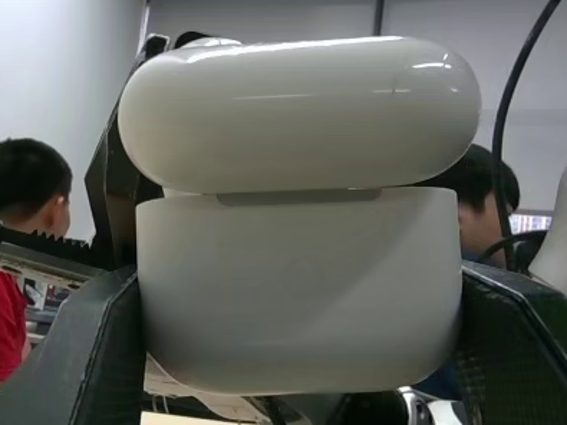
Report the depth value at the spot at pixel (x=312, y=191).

8.7 cm

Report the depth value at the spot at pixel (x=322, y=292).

8.6 cm

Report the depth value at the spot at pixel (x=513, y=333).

7.7 cm

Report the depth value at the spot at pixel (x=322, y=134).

8.0 cm

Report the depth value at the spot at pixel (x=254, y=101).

7.9 cm

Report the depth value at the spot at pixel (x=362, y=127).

8.0 cm

